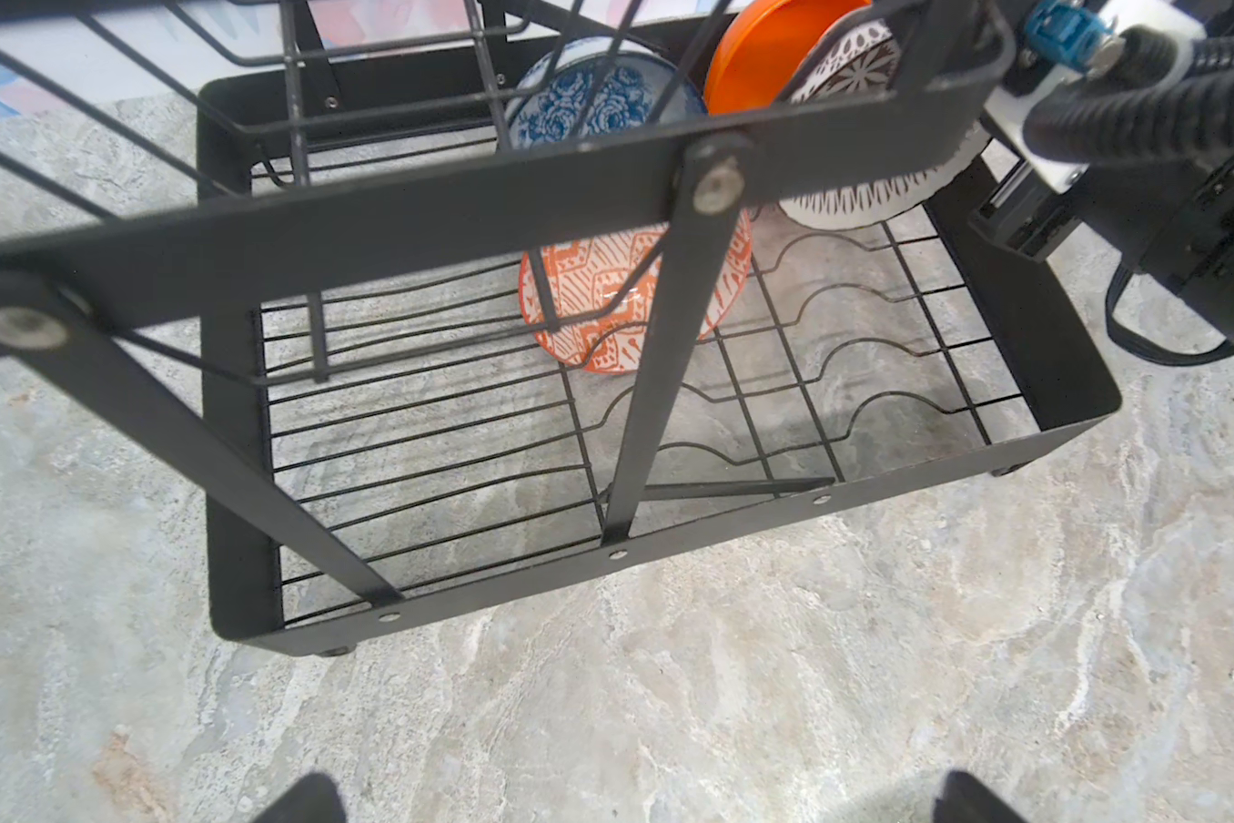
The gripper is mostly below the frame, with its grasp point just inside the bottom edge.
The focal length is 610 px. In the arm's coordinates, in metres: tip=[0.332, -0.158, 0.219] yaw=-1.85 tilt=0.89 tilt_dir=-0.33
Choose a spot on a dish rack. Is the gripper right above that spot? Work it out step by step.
Dish rack: pixel (346, 207)
Spot straight below the gripper: (603, 768)
Gap right in the image ≈ -0.041 m
Gap up in the image ≈ 0.069 m
Image right, in the arm's axes = (cos(yaw), sin(yaw)) = (cos(-1.85), sin(-1.85)) = (-0.276, -0.961)
Image up, in the arm's axes = (-sin(yaw), cos(yaw)) = (0.961, -0.276)
Move = gap right · image right + gap up · image up = -0.041 · (-0.276, -0.961) + 0.069 · (0.961, -0.276) = (0.078, 0.020) m
New position = tip + move = (0.332, -0.158) + (0.078, 0.020) = (0.410, -0.138) m
Distance to move = √(0.078² + 0.020²) = 0.081 m
Lined up (within 0.02 m)? 0.081 ≥ 0.02, so no
